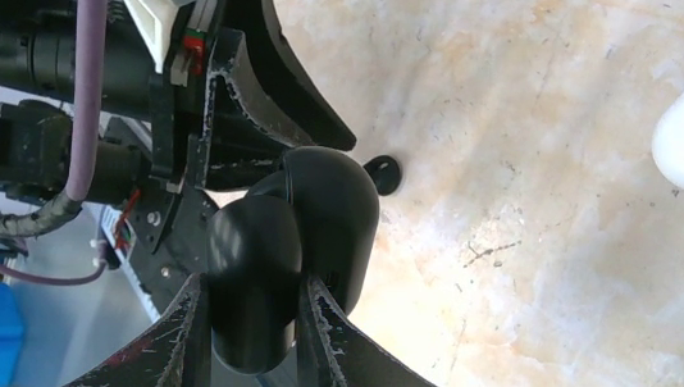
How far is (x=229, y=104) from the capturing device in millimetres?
231

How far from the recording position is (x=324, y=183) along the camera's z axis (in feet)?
0.44

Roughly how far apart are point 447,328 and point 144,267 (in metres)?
0.33

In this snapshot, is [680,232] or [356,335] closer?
[356,335]

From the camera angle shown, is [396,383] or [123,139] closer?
[396,383]

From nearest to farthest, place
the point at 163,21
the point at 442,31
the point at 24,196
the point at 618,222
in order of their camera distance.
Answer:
1. the point at 163,21
2. the point at 618,222
3. the point at 442,31
4. the point at 24,196

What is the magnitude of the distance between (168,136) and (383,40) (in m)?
0.16

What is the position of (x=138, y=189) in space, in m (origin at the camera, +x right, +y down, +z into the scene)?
(-0.202, -0.005, 0.531)

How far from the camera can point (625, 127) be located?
0.24 metres

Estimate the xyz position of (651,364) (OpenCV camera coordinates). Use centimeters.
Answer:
(11.8, 6.6, 22.5)

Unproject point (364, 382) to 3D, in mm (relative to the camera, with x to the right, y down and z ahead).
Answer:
(3, 28, 83)

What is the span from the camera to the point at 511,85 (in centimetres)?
28.4

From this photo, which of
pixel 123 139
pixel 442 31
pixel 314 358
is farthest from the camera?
pixel 123 139

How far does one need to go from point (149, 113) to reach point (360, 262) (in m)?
0.13

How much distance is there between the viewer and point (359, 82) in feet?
1.17

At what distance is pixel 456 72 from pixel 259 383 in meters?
0.23

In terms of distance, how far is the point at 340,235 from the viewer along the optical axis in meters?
0.13

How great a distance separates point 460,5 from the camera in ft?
1.02

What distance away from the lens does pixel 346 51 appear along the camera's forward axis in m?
0.37

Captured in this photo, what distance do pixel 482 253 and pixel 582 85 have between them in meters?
0.09

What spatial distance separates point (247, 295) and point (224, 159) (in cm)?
16.0

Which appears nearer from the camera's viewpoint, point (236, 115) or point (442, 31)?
point (236, 115)

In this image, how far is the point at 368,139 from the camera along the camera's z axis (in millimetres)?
345
